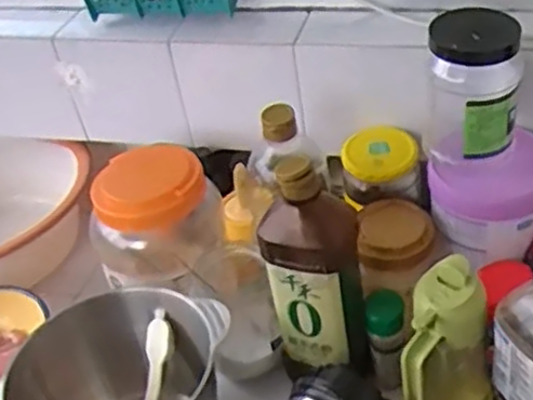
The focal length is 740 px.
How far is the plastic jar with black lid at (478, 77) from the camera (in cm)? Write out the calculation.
Endpoints: (469, 7), (462, 153)
Real size ≈ 14.5 cm
Size in pixels = √((469 - 462)² + (153 - 7)²) = 146 px
Depth = focal length · real size / size in pixels = 740 · 14.5 / 146 = 73.5 cm
